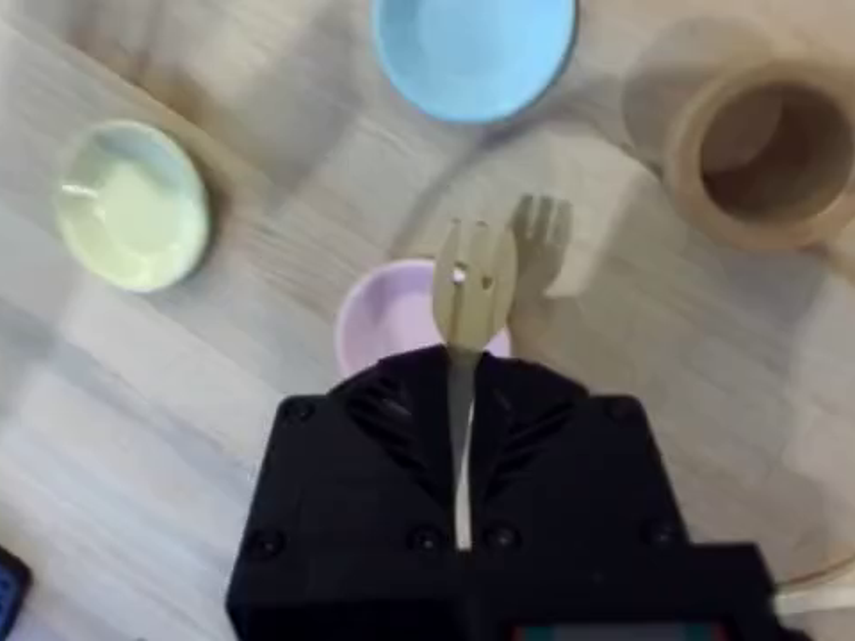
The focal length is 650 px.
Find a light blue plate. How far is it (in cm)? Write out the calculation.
Pixel: (472, 52)
Edge pixels: (382, 61), (563, 61)
Size in pixels = 563 − 382 = 181 px
Physical size ≈ 7.3 cm
Depth = focal length × physical size ÷ size in pixels = 650 × 7.3 ÷ 181 = 26.2 cm
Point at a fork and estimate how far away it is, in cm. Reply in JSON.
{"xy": [472, 301], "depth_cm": 20.3}
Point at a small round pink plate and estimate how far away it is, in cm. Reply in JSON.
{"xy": [385, 321], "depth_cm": 29.3}
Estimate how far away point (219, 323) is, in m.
0.319
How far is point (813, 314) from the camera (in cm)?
25.6
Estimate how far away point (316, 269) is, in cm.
30.1
